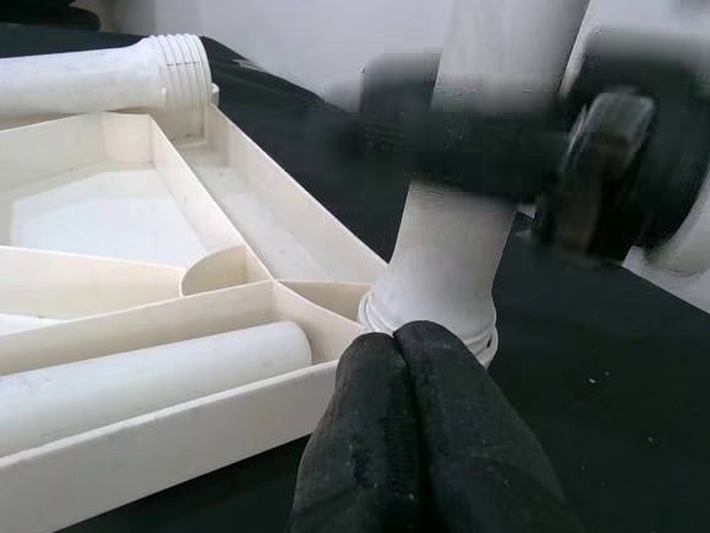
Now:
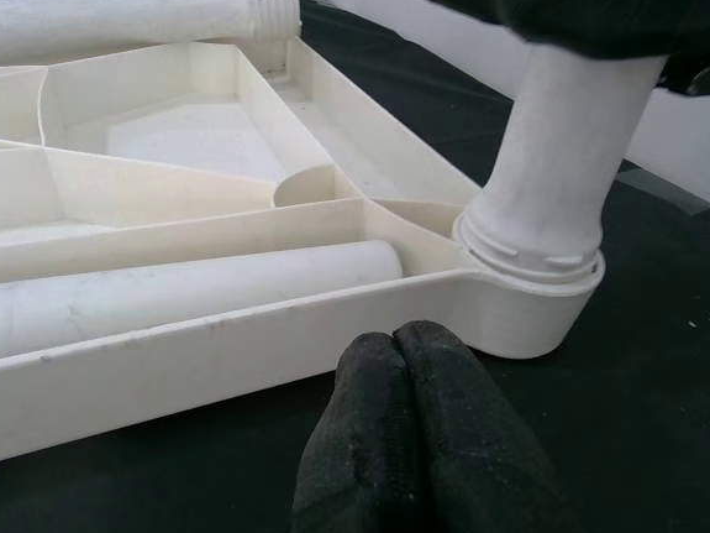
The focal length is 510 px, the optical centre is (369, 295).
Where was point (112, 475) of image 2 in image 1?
out of view
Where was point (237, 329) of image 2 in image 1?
[138, 436]
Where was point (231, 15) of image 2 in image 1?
[144, 86]
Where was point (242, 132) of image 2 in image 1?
[157, 203]
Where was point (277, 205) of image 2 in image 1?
[184, 294]
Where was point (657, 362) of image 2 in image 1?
[558, 422]
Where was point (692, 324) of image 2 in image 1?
[592, 381]
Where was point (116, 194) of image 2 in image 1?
[15, 283]
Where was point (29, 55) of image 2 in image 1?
out of view
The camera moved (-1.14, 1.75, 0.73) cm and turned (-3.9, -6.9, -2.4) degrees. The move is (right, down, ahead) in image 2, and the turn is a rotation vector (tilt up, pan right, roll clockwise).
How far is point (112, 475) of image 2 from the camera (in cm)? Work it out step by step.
Match in image 1: out of view, so can't triangulate
Depth ≈ 15.2 cm
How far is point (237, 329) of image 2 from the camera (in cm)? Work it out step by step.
Match in image 1: (138, 436)
Lens distortion: small
With the camera's turn undone = (138, 436) rotated by (3.9, 6.9, 2.4) degrees = (207, 386)
Disparity in y = 386 − 329 = 57 px
Pixels from centre = 386 − 295 = 91 px
Depth = (focal length × move down − pixels from centre × move ahead) ÷ disparity = (510 × 1.75 − 91 × 0.73) ÷ 57 = (892.5 − 66.43) ÷ 57 = 826.07 ÷ 57 = 14.5 cm
